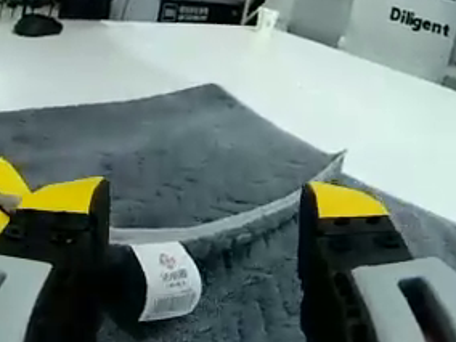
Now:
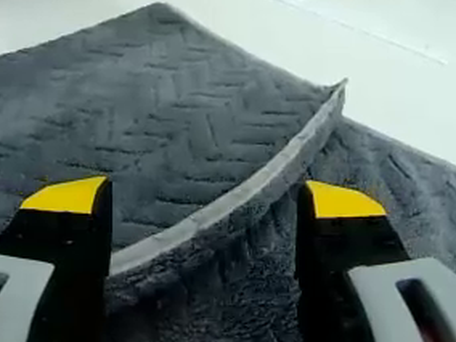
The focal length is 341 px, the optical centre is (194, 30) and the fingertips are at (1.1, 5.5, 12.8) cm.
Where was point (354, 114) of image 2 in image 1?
[350, 171]
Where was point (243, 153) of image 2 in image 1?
[274, 183]
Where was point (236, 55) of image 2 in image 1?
[269, 125]
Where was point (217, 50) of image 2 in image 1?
[256, 120]
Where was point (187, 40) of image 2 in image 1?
[234, 112]
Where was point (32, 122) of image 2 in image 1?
[133, 150]
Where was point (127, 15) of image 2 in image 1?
[190, 89]
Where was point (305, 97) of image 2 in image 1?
[317, 157]
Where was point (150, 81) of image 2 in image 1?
[211, 133]
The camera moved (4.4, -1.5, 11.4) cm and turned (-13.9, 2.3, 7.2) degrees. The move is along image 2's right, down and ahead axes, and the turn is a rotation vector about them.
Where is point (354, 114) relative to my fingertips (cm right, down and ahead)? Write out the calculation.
In image 1: (350, 171)
Lens distortion: too large to triangulate
Estimated depth ≈ 23.2 cm
Right of the camera ≈ 12.1 cm
Down from the camera ≈ 6.4 cm
Offset = (right, down, depth) - fingertips = (12.1, 6.4, 23.2) - (1.1, 5.5, 12.8) = (11.0, 0.9, 10.4) cm
Between the fingers? no
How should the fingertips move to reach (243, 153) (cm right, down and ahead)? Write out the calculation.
In image 1: (274, 183)
Lens distortion: too large to triangulate
Estimated depth ≈ 18.3 cm
Right of the camera ≈ 2.7 cm
Down from the camera ≈ 7.0 cm
Offset = (right, down, depth) - fingertips = (2.7, 7.0, 18.3) - (1.1, 5.5, 12.8) = (1.6, 1.5, 5.5) cm
Between the fingers? no
